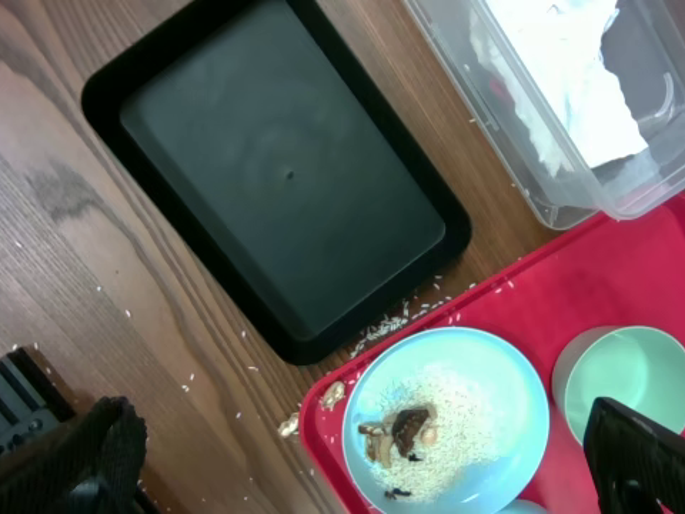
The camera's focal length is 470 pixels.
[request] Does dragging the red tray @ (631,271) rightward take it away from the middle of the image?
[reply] yes
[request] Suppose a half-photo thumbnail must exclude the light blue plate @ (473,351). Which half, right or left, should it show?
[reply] left
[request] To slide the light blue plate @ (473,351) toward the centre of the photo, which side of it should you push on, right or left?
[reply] right
